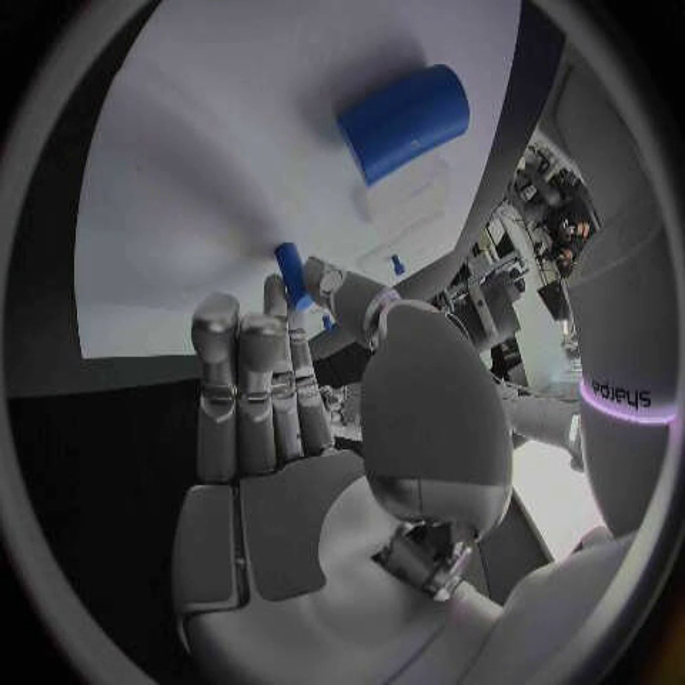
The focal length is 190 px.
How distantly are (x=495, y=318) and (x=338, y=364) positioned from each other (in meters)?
1.428

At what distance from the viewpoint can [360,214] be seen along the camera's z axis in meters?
0.147

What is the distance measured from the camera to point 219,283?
134mm

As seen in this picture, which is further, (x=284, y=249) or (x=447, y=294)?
(x=447, y=294)

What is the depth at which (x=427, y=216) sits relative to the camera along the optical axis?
17.9 centimetres

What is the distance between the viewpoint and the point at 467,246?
1.096 ft

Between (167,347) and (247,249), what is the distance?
15.4 cm

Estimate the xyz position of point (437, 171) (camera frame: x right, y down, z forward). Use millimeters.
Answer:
(82, -113, 125)

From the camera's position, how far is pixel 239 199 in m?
0.086

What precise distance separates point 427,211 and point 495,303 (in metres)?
1.331

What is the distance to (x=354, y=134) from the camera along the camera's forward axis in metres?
0.067

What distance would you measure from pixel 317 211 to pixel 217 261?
77mm

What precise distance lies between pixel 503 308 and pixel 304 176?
147.9 centimetres

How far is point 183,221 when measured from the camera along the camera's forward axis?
75 mm

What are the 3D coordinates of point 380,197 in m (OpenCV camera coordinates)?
(0.033, -0.091, 0.135)

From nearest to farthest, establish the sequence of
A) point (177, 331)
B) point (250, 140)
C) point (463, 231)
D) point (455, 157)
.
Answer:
point (250, 140), point (455, 157), point (177, 331), point (463, 231)

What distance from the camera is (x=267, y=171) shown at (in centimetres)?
8.2

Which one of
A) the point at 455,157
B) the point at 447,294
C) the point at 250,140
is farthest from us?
the point at 447,294

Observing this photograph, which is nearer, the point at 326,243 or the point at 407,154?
the point at 407,154

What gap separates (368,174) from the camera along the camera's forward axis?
0.252 feet

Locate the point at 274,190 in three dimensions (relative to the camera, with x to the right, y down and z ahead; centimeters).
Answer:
(-3.7, -7.0, 9.4)

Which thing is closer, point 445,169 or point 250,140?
point 250,140
